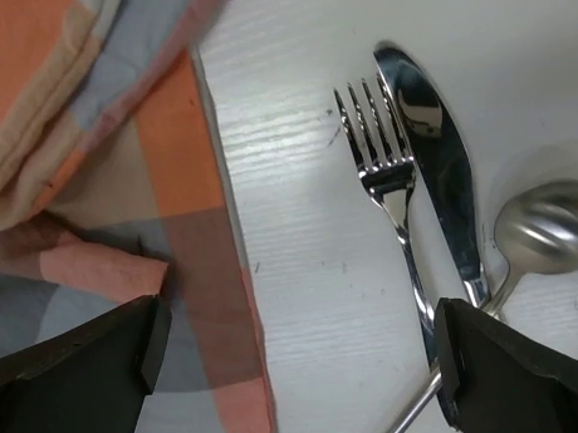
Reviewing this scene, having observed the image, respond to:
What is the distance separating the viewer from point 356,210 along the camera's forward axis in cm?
24.1

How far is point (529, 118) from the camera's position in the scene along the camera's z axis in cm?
21.1

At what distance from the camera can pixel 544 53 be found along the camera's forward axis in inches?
7.98

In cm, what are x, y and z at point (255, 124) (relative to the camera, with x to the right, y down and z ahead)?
(-1.6, -4.4, 24.2)

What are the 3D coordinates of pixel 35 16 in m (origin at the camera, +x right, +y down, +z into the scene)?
(-0.115, -0.090, 0.235)

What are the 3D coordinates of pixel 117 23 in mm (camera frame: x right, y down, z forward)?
(-77, -87, 231)

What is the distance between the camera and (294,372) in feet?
0.902

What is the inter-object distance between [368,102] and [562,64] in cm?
8.2

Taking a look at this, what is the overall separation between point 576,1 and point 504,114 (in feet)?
0.165

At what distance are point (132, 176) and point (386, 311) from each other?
0.482 ft

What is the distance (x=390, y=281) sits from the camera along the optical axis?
0.247 meters

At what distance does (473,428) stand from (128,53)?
0.675ft

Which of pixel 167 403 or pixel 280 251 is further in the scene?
pixel 167 403

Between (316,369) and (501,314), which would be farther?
(316,369)

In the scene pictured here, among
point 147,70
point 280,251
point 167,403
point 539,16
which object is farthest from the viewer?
point 167,403

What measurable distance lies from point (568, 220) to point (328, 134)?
0.365 ft

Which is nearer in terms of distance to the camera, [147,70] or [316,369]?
[147,70]

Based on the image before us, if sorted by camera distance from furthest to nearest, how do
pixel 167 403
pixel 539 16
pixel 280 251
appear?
1. pixel 167 403
2. pixel 280 251
3. pixel 539 16

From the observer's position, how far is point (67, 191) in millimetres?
269

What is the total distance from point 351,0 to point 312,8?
17mm

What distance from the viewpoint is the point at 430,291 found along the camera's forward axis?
24.3 centimetres

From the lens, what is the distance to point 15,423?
8.2cm

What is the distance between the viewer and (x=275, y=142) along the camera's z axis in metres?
0.242
